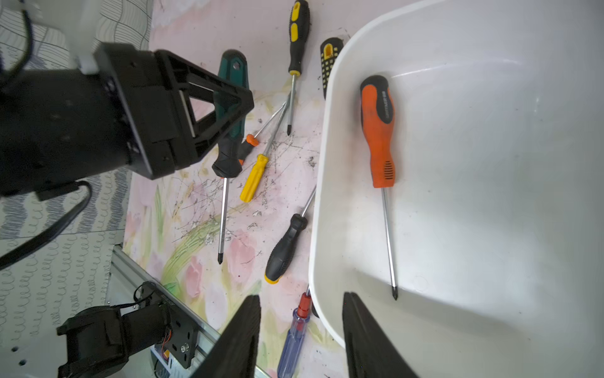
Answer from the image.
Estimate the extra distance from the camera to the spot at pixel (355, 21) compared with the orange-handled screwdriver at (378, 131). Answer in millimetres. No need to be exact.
52mm

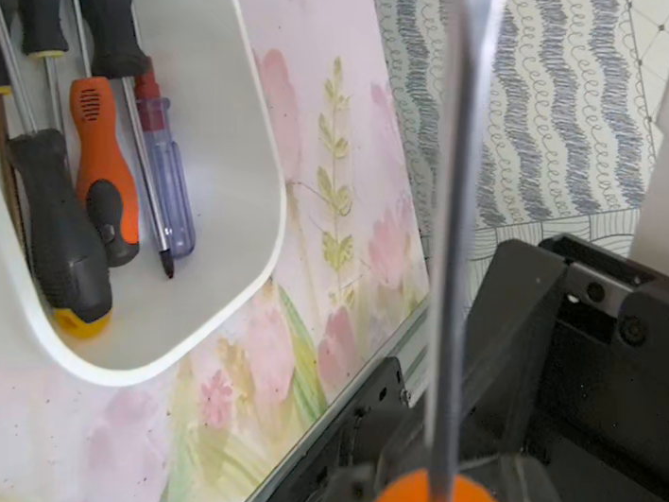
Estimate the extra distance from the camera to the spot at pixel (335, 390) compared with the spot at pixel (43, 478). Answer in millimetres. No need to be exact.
218mm

